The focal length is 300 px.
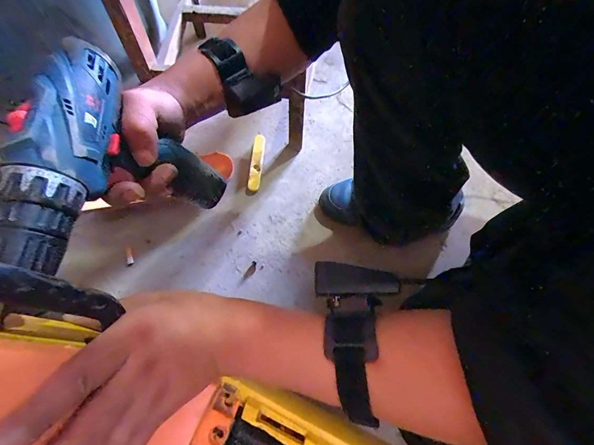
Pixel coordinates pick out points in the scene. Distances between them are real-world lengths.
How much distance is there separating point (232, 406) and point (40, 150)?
24.2cm

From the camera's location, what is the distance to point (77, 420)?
0.524ft

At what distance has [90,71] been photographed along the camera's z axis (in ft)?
0.693

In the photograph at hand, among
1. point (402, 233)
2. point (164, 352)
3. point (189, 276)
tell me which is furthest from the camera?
point (189, 276)

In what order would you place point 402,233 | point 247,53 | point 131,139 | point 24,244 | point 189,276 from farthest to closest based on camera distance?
1. point 189,276
2. point 402,233
3. point 247,53
4. point 131,139
5. point 24,244

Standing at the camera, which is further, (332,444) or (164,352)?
(332,444)

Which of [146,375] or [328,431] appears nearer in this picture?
[146,375]

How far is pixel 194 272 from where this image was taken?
1.899 ft

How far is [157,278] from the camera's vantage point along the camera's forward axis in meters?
0.565

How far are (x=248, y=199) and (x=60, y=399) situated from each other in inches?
20.43

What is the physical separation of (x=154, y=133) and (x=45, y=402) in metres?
0.190

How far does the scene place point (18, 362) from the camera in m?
0.150

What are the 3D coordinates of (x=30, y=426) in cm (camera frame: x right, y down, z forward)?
(-13.1, 10.0, 14.6)

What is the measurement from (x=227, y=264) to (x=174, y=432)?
0.365 m

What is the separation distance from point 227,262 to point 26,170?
0.427 meters

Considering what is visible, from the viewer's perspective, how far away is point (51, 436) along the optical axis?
0.151 metres

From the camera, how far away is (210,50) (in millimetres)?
317

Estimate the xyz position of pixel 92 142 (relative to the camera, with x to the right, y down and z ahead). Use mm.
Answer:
(-143, -56, 208)

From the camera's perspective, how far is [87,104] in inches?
8.04

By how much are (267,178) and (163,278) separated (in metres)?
0.301

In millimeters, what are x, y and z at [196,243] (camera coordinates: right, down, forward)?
(-207, 44, 614)

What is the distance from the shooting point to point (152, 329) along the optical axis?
0.197 m

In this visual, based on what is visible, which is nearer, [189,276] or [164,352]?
[164,352]
